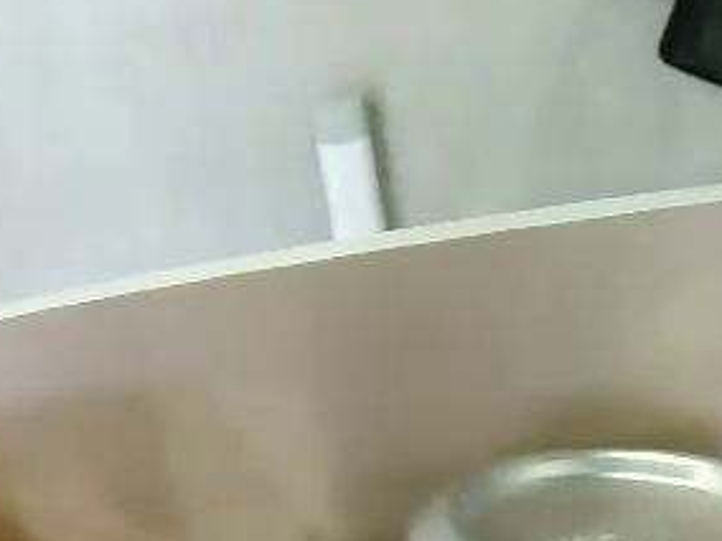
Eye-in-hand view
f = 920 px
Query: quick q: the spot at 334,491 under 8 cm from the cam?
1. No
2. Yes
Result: 1. No
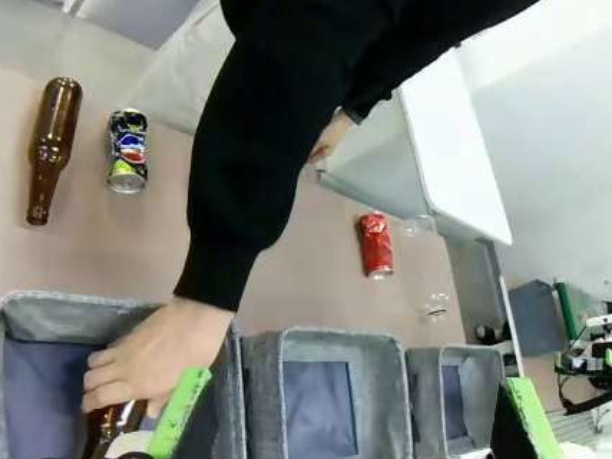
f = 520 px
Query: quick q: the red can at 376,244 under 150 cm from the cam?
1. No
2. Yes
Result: 2. Yes
